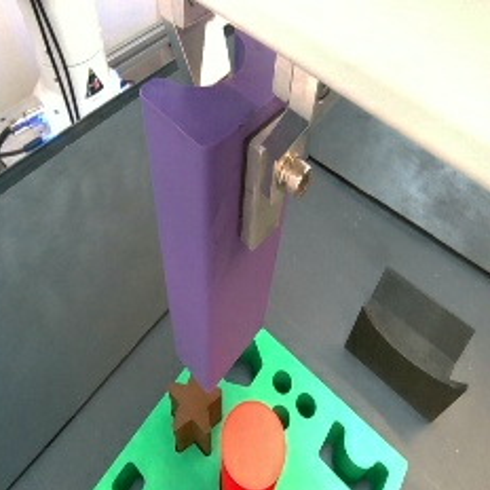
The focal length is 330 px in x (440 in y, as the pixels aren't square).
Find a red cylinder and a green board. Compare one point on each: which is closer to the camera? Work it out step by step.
Red cylinder: pixel (252, 457), depth ≈ 24.5 cm
Green board: pixel (355, 438), depth ≈ 34.7 cm
Depths: 24.5 < 34.7
Closer: red cylinder
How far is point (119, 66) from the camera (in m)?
0.893
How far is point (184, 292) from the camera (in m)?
0.188
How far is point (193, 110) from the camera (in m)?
0.125
